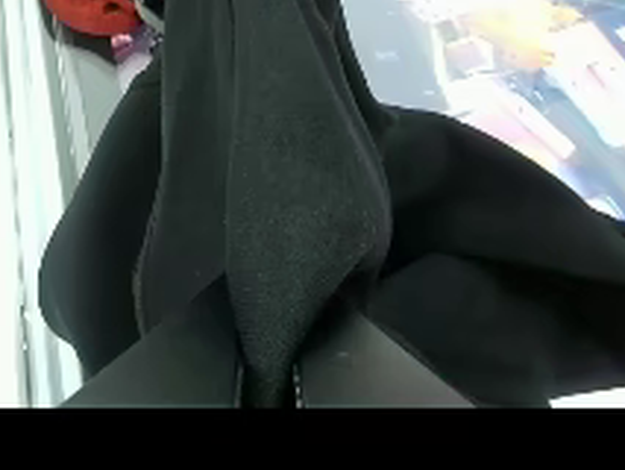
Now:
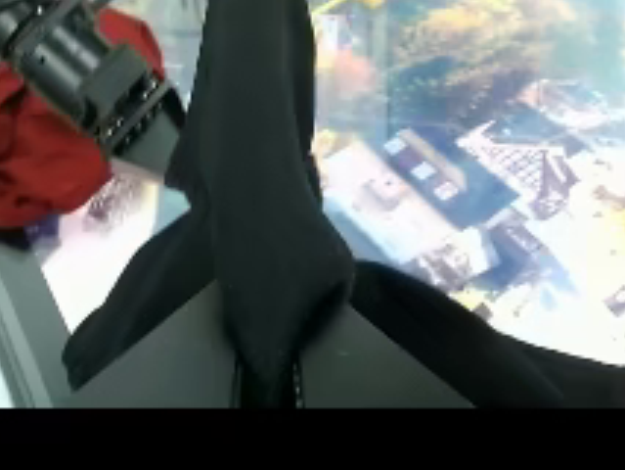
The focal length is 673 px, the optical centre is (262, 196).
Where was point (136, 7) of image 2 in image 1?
out of view
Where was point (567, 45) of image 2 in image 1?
out of view
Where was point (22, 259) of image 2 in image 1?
[102, 70]
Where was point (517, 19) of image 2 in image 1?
out of view
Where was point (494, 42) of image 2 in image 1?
out of view
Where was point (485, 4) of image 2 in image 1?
out of view
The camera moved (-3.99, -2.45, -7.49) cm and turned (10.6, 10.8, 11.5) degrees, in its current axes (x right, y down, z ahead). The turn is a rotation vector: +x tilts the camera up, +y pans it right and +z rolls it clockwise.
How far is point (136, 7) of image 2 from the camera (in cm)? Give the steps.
Match in image 1: out of view, so can't triangulate
Depth: about 94.4 cm
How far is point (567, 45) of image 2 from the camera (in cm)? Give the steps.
Match in image 1: out of view, so can't triangulate
Depth: about 76.2 cm
